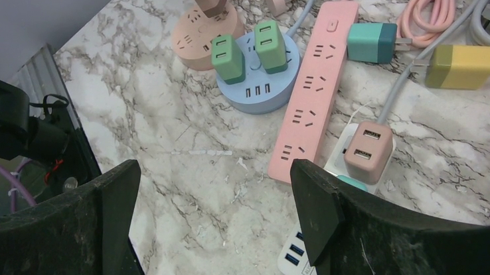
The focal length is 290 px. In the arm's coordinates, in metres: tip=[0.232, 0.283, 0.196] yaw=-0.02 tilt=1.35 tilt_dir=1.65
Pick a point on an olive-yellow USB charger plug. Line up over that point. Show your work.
Olive-yellow USB charger plug: pixel (458, 67)
Where the gripper would land: (288, 217)
Error right in the picture ≈ 0.174 m
Error up in the picture ≈ 0.110 m
Picture right, in the arm's axes = (cos(yaw), sin(yaw)) = (cos(-0.02), sin(-0.02)) = (1.000, -0.020)
Picture up, in the arm's axes = (-sin(yaw), cos(yaw)) = (0.020, 1.000)
Move = error right * picture right + error up * picture up = 0.174 * (1.000, -0.020) + 0.110 * (0.020, 1.000) = (0.176, 0.107) m
Goal = tip + move = (0.232, 0.283) + (0.176, 0.107) = (0.408, 0.390) m
Length of the move = sqrt(0.176^2 + 0.107^2) = 0.206 m
Lined up already (within 0.02 m)? 0.206 >= 0.02, so no
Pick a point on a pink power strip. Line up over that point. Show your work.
Pink power strip: pixel (310, 107)
Where the gripper would land: (288, 217)
Error right in the picture ≈ 0.040 m
Error up in the picture ≈ 0.107 m
Picture right, in the arm's axes = (cos(yaw), sin(yaw)) = (cos(-0.02), sin(-0.02)) = (1.000, -0.020)
Picture up, in the arm's axes = (-sin(yaw), cos(yaw)) = (0.020, 1.000)
Move = error right * picture right + error up * picture up = 0.040 * (1.000, -0.020) + 0.107 * (0.020, 1.000) = (0.042, 0.106) m
Goal = tip + move = (0.232, 0.283) + (0.042, 0.106) = (0.274, 0.389) m
Length of the move = sqrt(0.042^2 + 0.106^2) = 0.114 m
Lined up already (within 0.02 m)? 0.114 >= 0.02, so no
